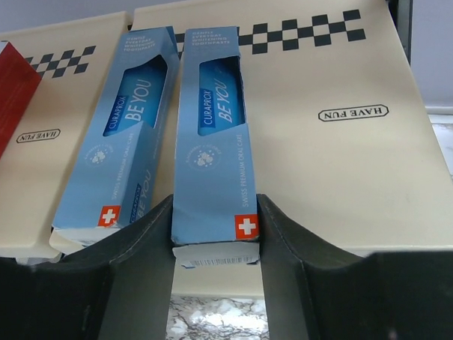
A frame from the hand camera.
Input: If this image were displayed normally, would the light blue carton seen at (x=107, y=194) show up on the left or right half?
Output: left
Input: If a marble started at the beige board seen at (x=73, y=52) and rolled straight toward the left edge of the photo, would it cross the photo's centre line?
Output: no
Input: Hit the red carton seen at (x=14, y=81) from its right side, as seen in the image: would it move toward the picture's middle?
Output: no
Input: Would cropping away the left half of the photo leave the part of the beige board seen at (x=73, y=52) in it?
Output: no
